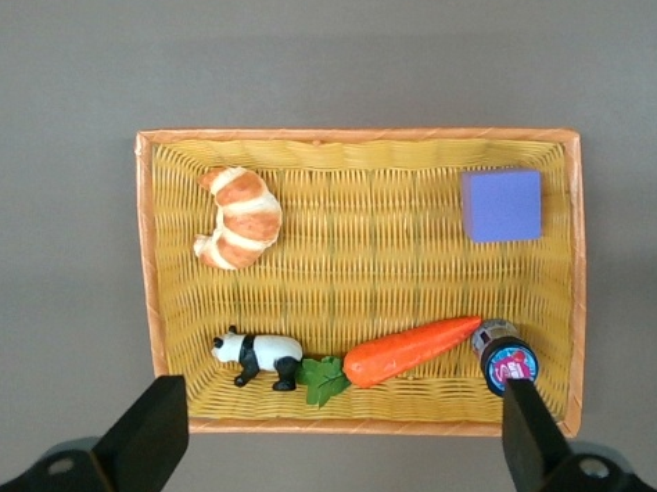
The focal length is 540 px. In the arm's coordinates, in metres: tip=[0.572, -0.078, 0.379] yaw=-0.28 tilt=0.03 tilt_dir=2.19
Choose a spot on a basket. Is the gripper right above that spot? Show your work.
Basket: pixel (372, 257)
Where the gripper would land: (376, 241)
Gap right in the picture ~ -0.005 m
Gap up in the picture ~ -0.016 m
Picture right, in the arm's axes = (cos(yaw), sin(yaw)) = (cos(-0.28), sin(-0.28)) = (0.961, -0.276)
Picture up, in the arm's axes = (-sin(yaw), cos(yaw)) = (0.276, 0.961)
Move = gap right * picture right + gap up * picture up = -0.005 * (0.961, -0.276) + (-0.016) * (0.276, 0.961) = (-0.009, -0.014) m
Goal = tip + move = (0.572, -0.078) + (-0.009, -0.014) = (0.563, -0.092) m
Distance to move = sqrt((-0.009)**2 + (-0.014)**2) = 0.017 m
Lined up (within 0.02 m)? 0.017 < 0.02, so yes
